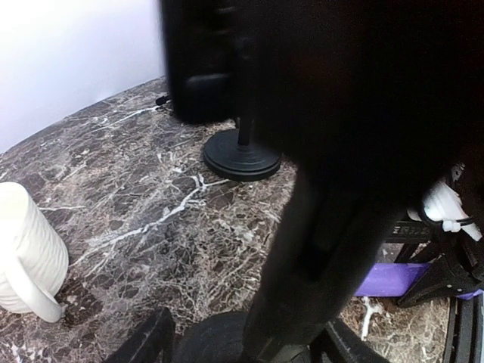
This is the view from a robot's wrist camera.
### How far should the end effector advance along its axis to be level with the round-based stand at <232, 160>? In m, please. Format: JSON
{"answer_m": 0.255}

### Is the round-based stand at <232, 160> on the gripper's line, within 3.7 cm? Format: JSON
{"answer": true}

